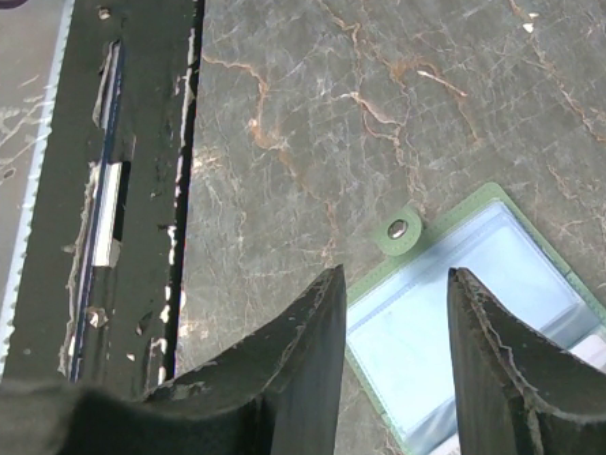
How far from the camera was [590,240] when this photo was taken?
0.783 feet

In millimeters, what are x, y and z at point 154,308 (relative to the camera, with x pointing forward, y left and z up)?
(344, 80, -44)

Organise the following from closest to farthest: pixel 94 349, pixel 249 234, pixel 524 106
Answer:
pixel 524 106 → pixel 249 234 → pixel 94 349

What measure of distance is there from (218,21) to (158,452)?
393 mm

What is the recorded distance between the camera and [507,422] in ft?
0.214

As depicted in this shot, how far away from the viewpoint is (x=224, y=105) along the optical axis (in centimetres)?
37.4

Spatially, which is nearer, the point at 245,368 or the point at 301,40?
the point at 245,368

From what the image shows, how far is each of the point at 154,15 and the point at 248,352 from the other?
0.393 m

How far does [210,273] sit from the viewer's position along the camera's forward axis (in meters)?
0.334

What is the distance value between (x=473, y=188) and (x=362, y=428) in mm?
121

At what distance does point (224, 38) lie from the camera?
0.396m

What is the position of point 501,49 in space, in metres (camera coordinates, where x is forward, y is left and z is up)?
(0.292, -0.103, 0.093)

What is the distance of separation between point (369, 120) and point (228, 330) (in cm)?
13.3

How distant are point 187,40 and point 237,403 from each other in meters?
0.379

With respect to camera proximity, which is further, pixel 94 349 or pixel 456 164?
pixel 94 349

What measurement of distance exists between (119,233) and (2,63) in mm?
221

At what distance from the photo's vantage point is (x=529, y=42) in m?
0.285

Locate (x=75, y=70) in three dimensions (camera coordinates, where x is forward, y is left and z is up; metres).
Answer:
(0.452, 0.161, 0.114)

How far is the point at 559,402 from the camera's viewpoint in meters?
0.065

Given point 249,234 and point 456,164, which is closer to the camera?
point 456,164

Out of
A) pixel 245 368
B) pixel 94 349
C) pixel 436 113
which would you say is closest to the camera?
pixel 245 368

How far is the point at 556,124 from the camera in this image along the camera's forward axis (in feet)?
0.866

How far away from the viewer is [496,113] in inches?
11.07
